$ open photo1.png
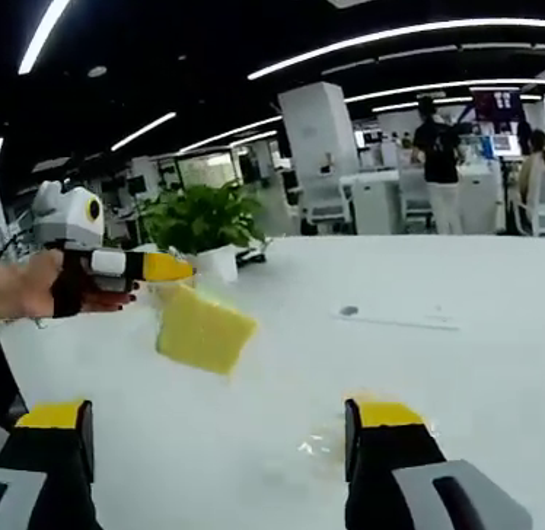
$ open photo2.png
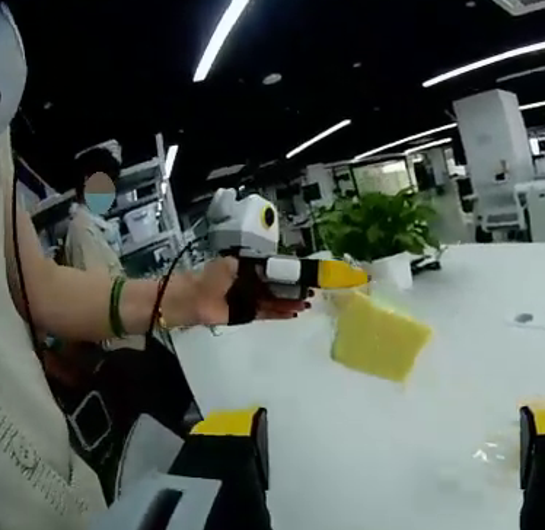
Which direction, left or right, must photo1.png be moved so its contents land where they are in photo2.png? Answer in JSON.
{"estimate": "right"}
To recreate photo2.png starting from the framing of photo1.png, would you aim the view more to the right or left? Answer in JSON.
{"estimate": "left"}
